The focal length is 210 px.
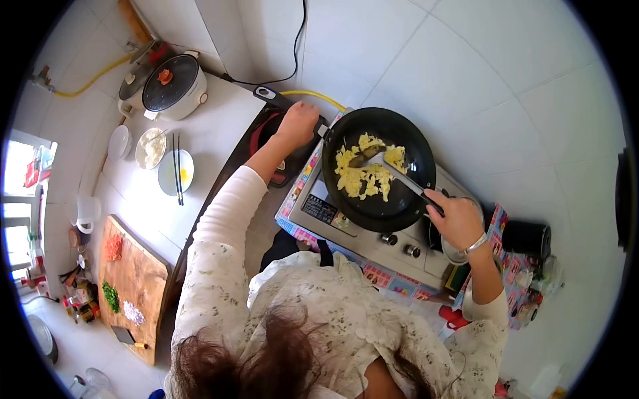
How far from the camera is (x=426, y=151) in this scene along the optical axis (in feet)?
1.647

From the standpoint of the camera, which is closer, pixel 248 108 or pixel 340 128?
pixel 340 128

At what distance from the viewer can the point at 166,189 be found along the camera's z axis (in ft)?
1.661

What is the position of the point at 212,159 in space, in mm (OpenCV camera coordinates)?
(-345, -130, 594)

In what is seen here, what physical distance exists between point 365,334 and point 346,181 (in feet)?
1.377

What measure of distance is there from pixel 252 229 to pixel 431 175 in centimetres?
110.8

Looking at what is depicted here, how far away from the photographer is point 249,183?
319 mm

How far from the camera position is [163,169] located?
51.0 cm

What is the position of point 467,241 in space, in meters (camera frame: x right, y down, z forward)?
(0.233, 0.065, 0.255)

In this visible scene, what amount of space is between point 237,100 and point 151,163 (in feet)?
1.208

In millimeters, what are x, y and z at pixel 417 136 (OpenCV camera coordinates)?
(272, -173, 498)

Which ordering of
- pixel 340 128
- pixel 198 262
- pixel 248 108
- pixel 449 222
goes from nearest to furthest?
pixel 198 262
pixel 449 222
pixel 340 128
pixel 248 108

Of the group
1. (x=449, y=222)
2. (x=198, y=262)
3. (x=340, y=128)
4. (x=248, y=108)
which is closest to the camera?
(x=198, y=262)

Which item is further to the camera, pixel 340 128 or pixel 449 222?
pixel 340 128

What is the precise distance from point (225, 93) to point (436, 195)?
0.712m

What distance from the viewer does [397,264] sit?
661 mm

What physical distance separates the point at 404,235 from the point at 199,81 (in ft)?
2.865

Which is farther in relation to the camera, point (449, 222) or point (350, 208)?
point (350, 208)

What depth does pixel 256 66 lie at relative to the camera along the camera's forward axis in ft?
2.390

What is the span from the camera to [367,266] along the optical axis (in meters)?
0.755

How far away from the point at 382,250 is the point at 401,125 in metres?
0.404

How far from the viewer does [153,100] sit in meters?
0.449

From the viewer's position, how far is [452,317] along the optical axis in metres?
1.315
